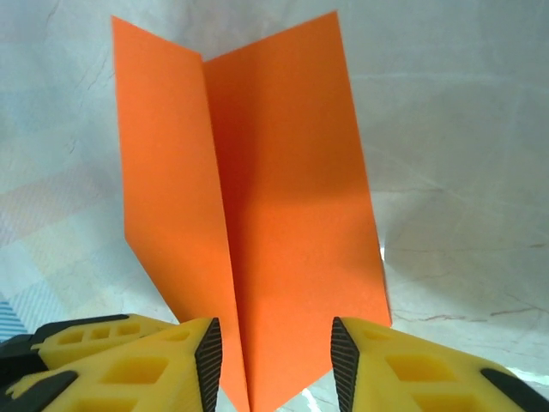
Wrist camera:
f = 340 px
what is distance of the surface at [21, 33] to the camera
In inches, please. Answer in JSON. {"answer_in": 6.3}
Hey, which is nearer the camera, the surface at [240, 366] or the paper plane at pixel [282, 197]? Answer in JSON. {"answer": "paper plane at pixel [282, 197]"}
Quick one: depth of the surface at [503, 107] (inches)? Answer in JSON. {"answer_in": 2.7}
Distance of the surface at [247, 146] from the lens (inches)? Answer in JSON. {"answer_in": 4.3}
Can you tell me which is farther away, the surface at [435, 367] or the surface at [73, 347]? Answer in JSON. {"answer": "surface at [73, 347]"}
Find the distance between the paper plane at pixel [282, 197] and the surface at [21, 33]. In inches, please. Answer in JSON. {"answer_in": 6.1}
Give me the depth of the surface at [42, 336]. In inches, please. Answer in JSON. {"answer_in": 5.8}
